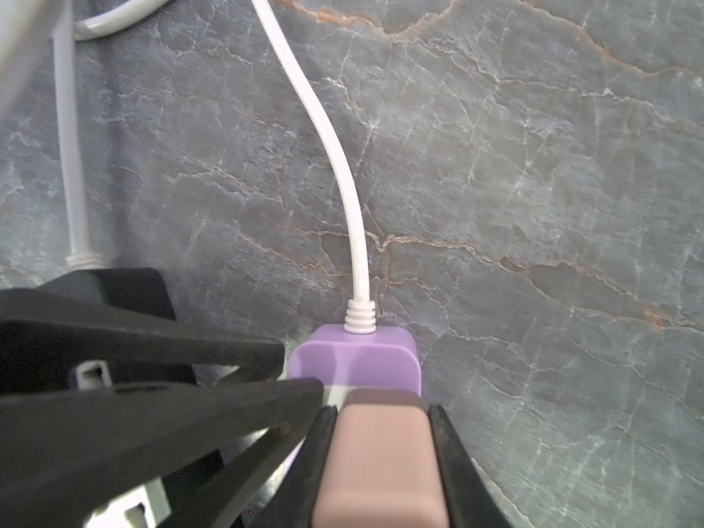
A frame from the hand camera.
Guess how far the pink plug at column 381, row 456 is from the lens. About 6.7 centimetres.
distance from the surface at column 106, row 347 to the pink plug at column 381, row 456? About 7.9 centimetres.
How far is the surface at column 701, row 325 from where the picture was taken? About 11.7 centimetres.
Which is nearer in depth, the surface at column 106, row 347 or the surface at column 436, row 215? The surface at column 106, row 347.
what is distance of the surface at column 666, row 81 to the camera About 12.0 centimetres.
How far is the surface at column 212, row 260 from where the picture was taken? About 15.0 centimetres.
How far is the surface at column 72, row 183 from me, looking through this camera? About 14.6 centimetres.
